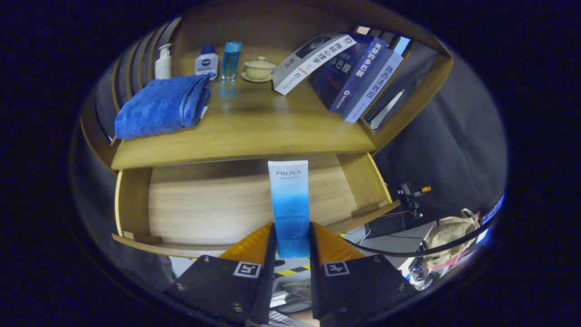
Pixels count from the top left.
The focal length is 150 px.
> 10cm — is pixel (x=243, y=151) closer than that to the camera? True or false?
False.
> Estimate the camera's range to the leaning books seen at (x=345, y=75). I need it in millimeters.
238mm.
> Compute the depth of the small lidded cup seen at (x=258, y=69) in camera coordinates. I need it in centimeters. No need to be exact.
27cm.
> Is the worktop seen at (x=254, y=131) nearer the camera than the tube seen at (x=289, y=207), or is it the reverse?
The tube.
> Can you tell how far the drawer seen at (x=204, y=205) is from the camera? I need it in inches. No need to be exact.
10in.
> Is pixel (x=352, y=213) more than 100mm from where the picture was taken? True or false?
True.
